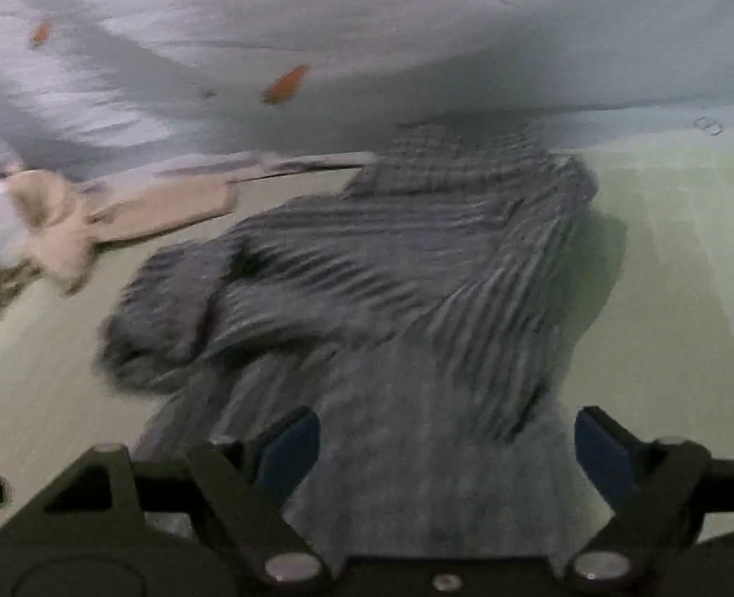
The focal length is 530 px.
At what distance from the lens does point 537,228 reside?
36.3 cm

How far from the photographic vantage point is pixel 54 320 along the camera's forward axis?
1.605 feet

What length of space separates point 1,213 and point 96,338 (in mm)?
279

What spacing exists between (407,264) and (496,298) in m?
0.068

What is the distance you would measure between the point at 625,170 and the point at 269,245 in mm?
331

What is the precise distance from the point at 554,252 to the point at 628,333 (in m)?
0.078

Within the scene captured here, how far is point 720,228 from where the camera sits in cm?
34.4

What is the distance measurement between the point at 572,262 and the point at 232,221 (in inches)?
14.15

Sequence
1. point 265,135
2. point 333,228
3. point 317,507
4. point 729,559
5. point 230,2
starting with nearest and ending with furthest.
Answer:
point 729,559
point 317,507
point 333,228
point 230,2
point 265,135

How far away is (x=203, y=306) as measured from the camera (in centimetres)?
34.4

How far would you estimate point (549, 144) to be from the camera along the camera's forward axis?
1.601 ft

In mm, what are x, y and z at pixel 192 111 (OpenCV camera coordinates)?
(-232, -236, 624)

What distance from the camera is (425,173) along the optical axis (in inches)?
18.57

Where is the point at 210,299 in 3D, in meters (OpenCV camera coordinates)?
(-0.107, 0.001, 0.345)

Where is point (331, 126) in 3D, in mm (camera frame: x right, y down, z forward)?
(-43, -188, 560)

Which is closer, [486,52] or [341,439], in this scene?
[341,439]

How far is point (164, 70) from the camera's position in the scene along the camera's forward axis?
0.579 m

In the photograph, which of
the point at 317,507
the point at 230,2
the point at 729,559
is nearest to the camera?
the point at 729,559

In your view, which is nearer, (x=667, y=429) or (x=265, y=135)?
(x=667, y=429)

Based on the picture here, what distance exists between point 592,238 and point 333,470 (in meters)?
0.268

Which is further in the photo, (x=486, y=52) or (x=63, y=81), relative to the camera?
(x=63, y=81)

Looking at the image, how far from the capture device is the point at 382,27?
0.459 metres

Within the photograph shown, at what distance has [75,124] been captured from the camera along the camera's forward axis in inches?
27.67
